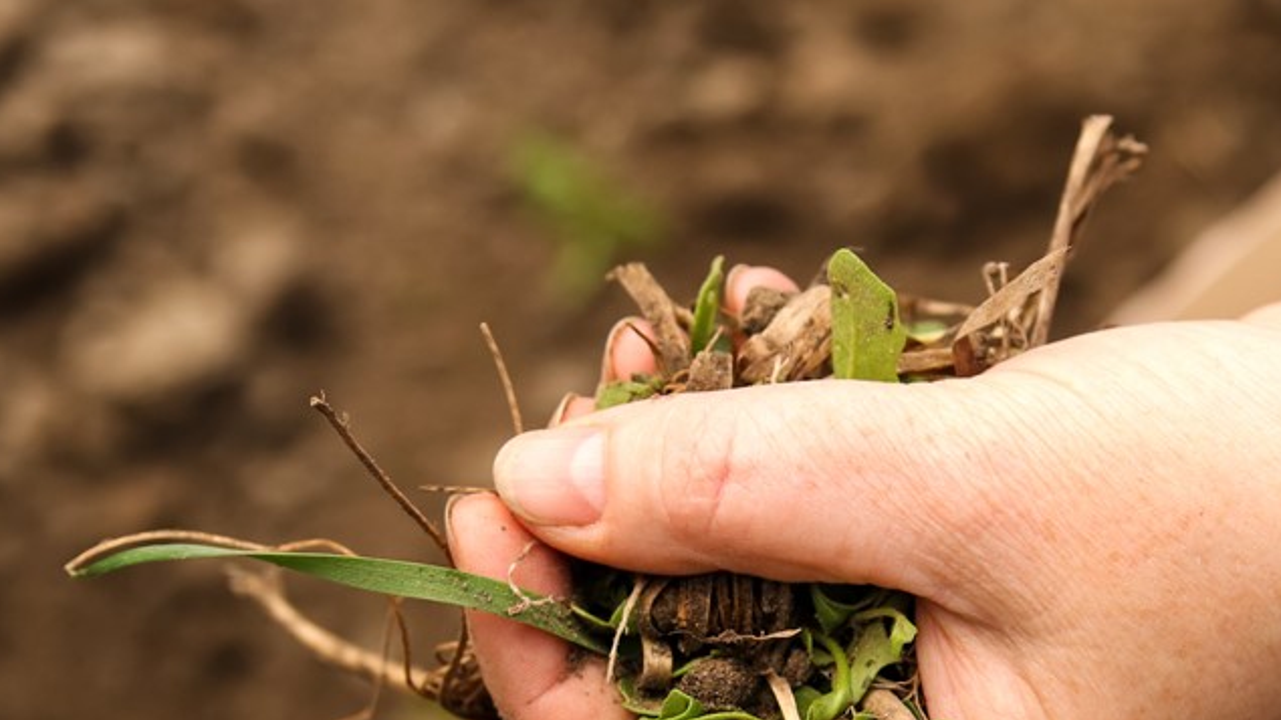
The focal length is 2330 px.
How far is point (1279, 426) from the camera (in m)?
0.32
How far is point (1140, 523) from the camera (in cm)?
31.5
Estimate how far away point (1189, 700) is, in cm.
32.3
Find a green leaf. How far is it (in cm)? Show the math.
Position in the image: (360, 579)
Edge pixels: (69, 565), (602, 642)
Size in the image = sqrt((602 - 69)^2 + (642 - 565)^2) = 539 px
True size: about 7.2 cm
Depth = focal length * true size / size in the image = 2330 * 7.2 / 539 = 31.1 cm
